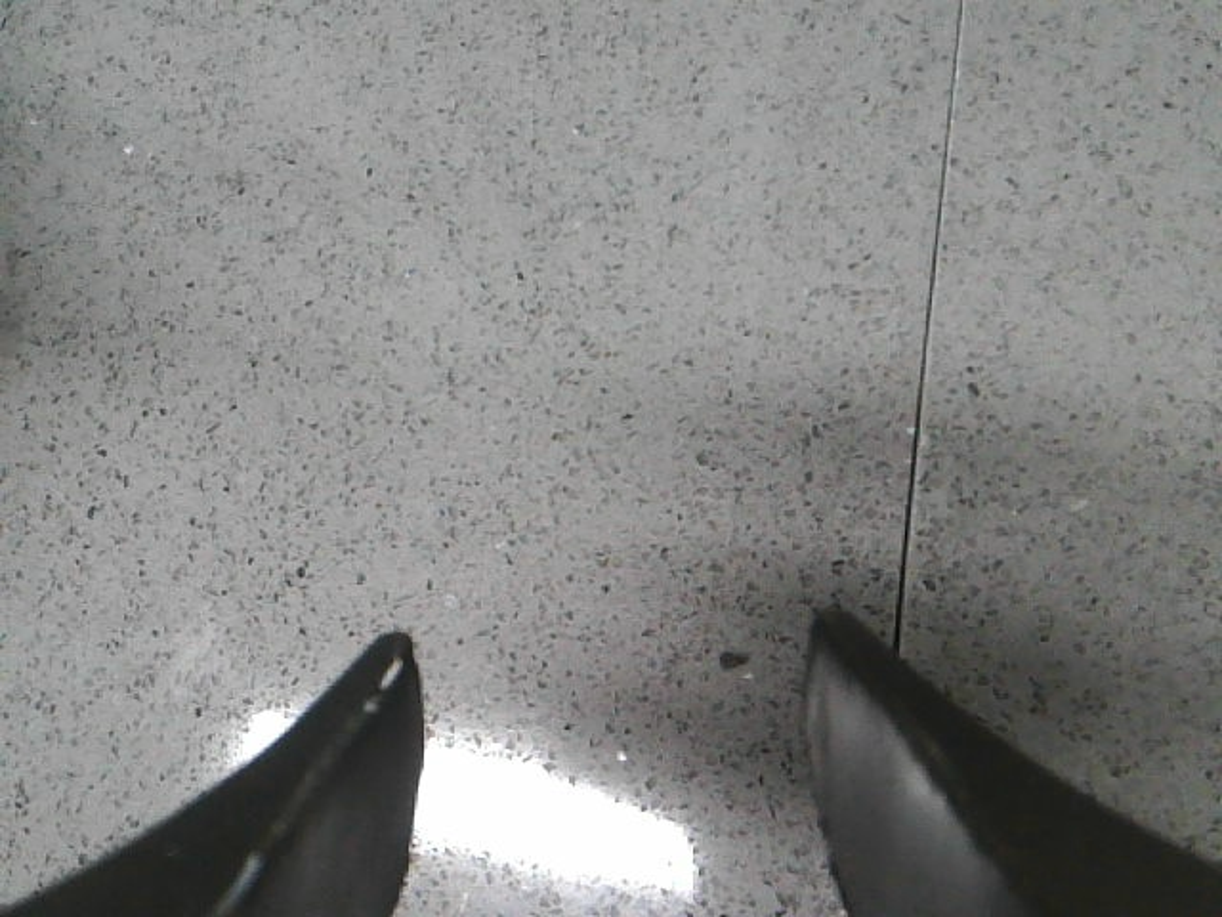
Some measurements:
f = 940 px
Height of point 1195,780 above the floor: 0.0 centimetres
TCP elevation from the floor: 14.0 centimetres
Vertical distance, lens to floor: 26.1 centimetres
